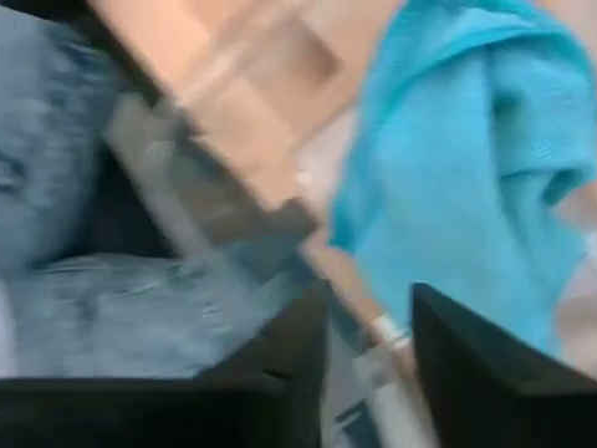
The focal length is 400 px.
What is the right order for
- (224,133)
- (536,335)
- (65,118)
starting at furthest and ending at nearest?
(65,118) → (224,133) → (536,335)

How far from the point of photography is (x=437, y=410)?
0.268 ft

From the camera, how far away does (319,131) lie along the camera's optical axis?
0.775 ft

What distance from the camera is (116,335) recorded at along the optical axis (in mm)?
548

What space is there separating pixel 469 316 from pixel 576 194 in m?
0.16

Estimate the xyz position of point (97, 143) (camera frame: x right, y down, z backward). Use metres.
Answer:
(-0.309, -0.124, -0.653)

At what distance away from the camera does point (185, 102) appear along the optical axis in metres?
0.26

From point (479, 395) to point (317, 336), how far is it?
29mm

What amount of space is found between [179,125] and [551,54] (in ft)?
0.69

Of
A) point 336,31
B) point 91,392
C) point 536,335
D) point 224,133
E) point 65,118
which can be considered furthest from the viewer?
point 65,118

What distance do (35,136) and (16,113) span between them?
0.03 meters

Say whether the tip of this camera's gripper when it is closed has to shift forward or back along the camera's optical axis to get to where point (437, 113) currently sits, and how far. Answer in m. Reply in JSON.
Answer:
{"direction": "forward", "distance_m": 0.040}

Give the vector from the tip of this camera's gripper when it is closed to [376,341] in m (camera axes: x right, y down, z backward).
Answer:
(0.029, 0.055, -0.144)

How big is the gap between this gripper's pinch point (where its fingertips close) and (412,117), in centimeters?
7.8

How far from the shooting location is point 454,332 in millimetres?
73

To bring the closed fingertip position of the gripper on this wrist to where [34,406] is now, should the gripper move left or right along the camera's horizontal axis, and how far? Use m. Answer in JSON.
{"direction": "left", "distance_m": 0.043}

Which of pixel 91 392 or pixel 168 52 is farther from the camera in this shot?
pixel 168 52

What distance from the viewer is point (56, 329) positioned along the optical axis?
22.99 inches

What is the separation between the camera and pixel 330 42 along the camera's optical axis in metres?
0.22

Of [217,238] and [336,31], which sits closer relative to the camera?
[336,31]

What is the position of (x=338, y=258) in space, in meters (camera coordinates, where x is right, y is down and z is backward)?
(0.025, 0.021, -0.248)

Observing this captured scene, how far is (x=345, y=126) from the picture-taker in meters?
0.23

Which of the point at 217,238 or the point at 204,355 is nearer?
the point at 217,238

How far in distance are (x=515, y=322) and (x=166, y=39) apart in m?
0.25

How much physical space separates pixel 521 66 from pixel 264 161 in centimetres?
15.2

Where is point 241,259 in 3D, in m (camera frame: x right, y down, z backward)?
(-0.036, 0.023, -0.270)

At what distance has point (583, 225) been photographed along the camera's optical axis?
0.20 m
